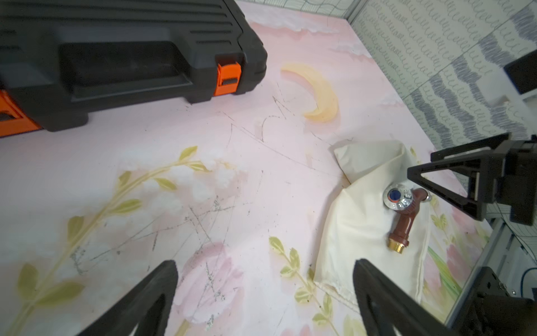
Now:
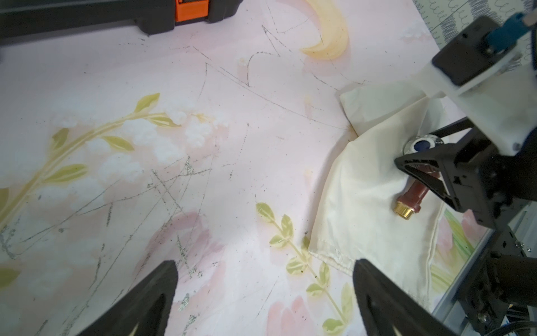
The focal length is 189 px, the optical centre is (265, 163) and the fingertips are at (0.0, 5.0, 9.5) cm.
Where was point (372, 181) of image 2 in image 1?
[363, 222]
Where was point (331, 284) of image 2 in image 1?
[334, 315]
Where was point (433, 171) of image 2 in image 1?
[414, 210]
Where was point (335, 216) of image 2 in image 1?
[334, 250]
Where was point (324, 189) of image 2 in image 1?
[325, 226]
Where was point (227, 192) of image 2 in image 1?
[246, 226]
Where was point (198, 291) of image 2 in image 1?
[221, 313]
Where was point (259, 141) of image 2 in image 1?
[271, 185]
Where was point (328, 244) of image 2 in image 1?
[330, 274]
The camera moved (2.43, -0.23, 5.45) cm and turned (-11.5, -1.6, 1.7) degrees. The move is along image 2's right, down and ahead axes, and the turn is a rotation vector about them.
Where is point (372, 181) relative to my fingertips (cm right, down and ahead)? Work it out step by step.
Match in image 1: (363, 222)
Lens distortion: small
With the camera's turn undone = (363, 222) rotated by (11.5, 1.6, -1.7) degrees = (367, 180)
Disparity in x = 367 - 372 = -5 px, too small to triangulate
Depth by eye ≈ 26.4 cm
Right of the camera ≈ 15.0 cm
Down from the camera ≈ 2.3 cm
Offset = (right, down, depth) - fingertips = (15.0, 2.3, 26.4) - (0.0, 5.0, 9.5) = (15.0, -2.7, 16.9) cm
Between the fingers? no
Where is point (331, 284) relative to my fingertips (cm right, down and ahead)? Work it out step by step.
Match in image 1: (334, 315)
Lens distortion: small, but non-square pixels can throw off triangulation
Depth by eye ≈ 21.7 cm
Right of the camera ≈ 7.7 cm
Down from the camera ≈ 13.0 cm
Offset = (right, down, depth) - fingertips = (7.7, 13.0, 21.7) - (0.0, 5.0, 9.5) = (7.7, 8.0, 12.2) cm
Between the fingers? no
